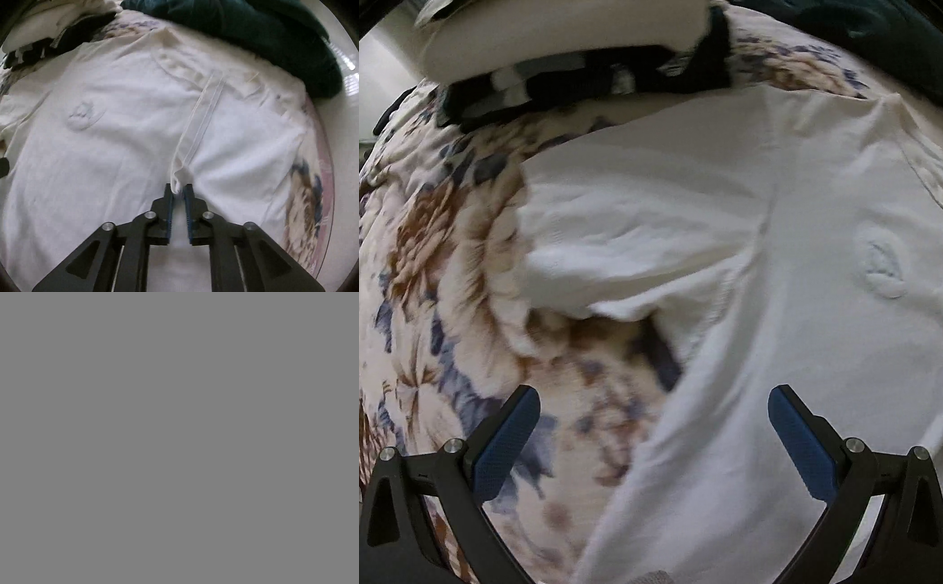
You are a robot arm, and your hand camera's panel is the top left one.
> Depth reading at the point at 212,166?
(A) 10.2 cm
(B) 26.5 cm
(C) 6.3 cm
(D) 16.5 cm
A
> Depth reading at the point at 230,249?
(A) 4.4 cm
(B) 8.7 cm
A
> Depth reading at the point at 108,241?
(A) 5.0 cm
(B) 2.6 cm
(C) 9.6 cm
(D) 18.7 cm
A
